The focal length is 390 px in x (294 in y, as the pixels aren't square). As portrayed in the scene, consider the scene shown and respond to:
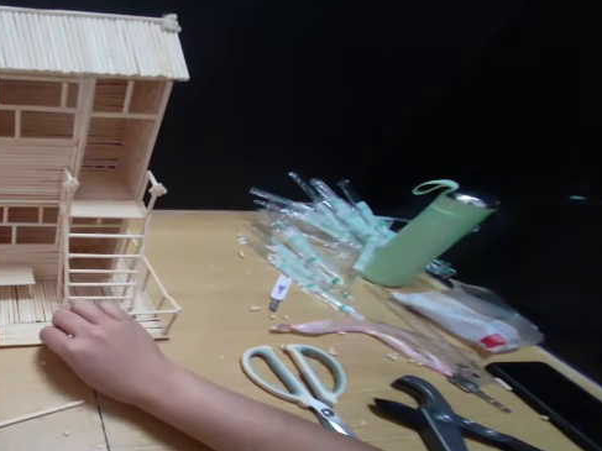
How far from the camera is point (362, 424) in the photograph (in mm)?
410

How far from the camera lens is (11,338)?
11.99 inches

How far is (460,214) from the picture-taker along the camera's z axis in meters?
0.66

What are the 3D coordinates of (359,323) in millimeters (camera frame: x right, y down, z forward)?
(75, 162, 581)

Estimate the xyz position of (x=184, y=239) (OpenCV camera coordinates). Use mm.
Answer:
(-153, 16, 628)

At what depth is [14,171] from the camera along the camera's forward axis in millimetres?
307

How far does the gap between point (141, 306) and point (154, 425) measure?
0.19 meters

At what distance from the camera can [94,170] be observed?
1.453 feet

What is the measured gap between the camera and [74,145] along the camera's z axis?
12.88 inches

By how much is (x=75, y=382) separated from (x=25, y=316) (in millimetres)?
117

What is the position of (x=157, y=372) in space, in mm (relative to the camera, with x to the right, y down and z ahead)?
(-88, 144, 280)

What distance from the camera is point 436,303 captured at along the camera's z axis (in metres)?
0.66

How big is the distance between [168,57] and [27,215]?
0.21 meters

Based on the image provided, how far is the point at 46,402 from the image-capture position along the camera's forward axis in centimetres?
26.2

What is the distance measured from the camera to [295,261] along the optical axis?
2.194 ft
